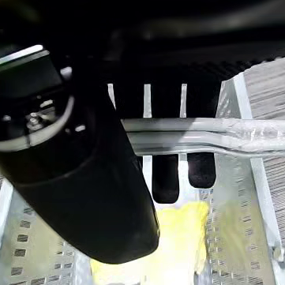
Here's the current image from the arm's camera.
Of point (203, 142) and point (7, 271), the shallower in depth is point (203, 142).
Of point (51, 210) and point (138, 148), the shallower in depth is point (51, 210).
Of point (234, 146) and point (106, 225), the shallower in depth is point (106, 225).
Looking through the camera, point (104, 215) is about 7.2 cm away.
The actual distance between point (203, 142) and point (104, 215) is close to 4.9 cm.
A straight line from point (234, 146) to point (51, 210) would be 7.3 cm long.
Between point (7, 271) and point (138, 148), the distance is 20.6 cm.
